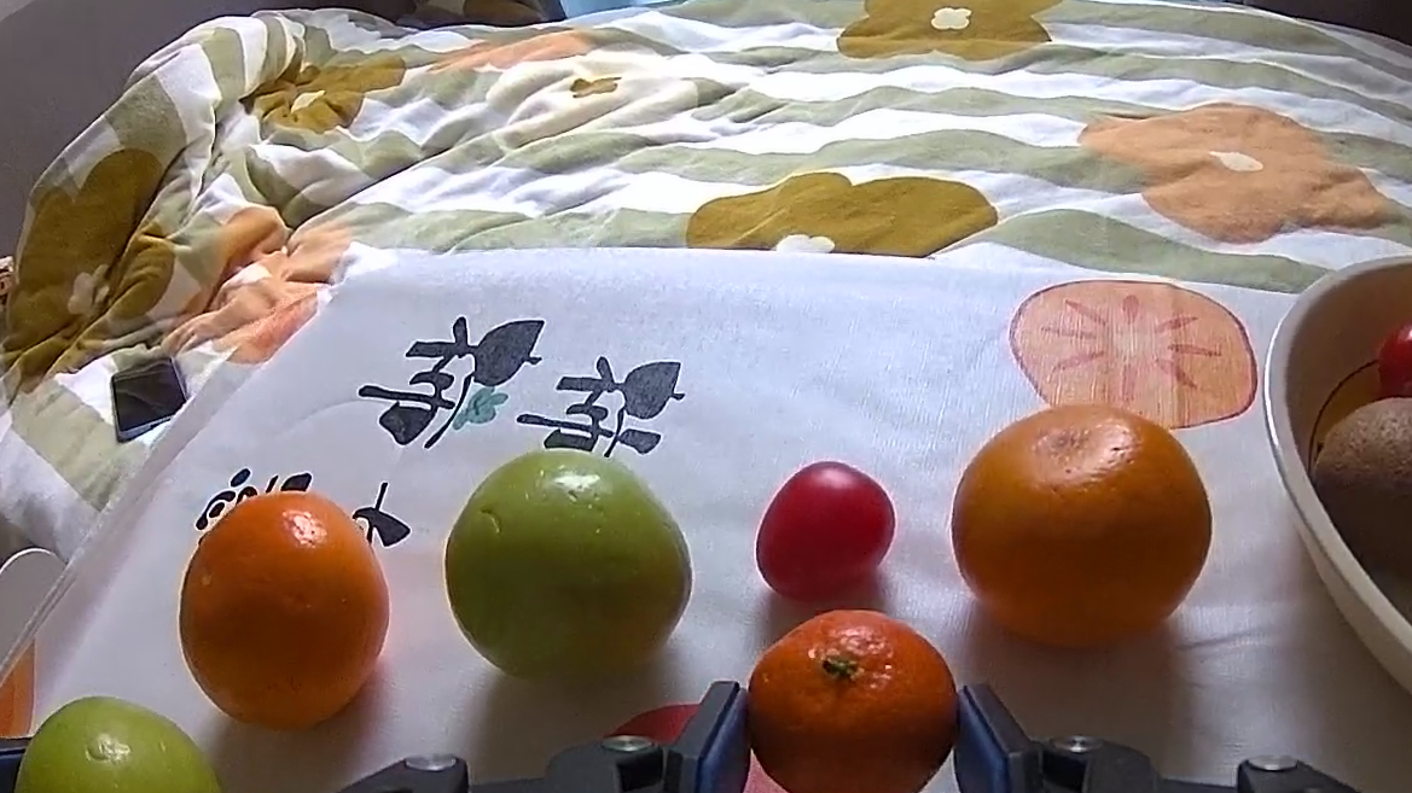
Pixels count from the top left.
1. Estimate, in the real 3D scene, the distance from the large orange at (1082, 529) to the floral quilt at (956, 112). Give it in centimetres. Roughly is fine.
~75 centimetres.
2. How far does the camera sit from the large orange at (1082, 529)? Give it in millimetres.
~182 millimetres.
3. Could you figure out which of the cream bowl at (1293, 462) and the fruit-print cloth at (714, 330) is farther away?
The fruit-print cloth.
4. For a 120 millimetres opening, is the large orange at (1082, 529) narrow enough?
Yes.
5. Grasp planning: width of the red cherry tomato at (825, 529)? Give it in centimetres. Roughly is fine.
~3 centimetres.
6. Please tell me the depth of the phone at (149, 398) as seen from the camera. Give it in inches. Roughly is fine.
~26 inches.
